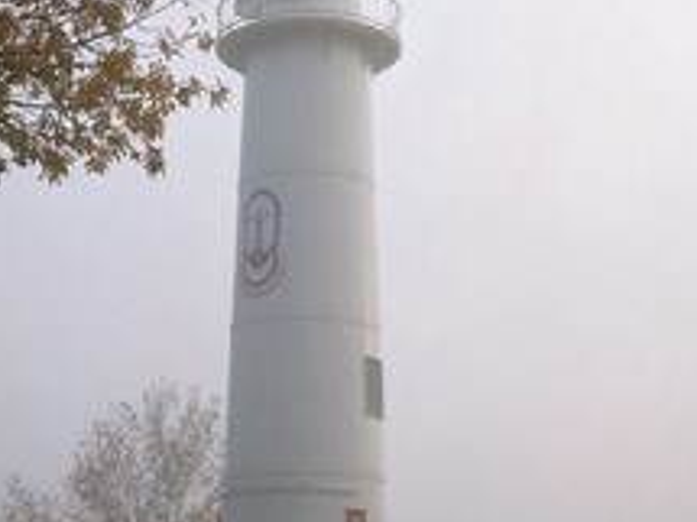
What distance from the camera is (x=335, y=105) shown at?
1011 inches

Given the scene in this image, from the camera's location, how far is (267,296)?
24.6 m

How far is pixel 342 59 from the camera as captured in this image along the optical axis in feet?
85.5

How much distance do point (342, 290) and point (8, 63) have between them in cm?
1521

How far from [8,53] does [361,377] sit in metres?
15.3

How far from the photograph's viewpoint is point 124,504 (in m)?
38.9

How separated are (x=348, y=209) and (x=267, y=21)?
3607mm

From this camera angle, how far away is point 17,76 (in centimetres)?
968

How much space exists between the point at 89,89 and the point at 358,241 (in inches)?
603

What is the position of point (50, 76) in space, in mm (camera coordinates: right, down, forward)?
(-1981, -1227, 9844)

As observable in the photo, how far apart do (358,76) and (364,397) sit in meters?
5.76

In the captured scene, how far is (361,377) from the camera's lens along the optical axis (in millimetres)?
24381

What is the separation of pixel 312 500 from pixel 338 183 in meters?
5.34

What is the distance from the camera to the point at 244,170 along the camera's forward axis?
85.3 feet

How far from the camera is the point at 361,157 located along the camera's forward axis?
25.7 m

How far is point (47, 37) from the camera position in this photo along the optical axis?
9808mm

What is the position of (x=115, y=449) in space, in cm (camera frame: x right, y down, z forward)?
(-621, 499, 3962)

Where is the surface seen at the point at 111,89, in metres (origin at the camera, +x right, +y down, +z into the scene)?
(-1.61, -1.17, 10.13)
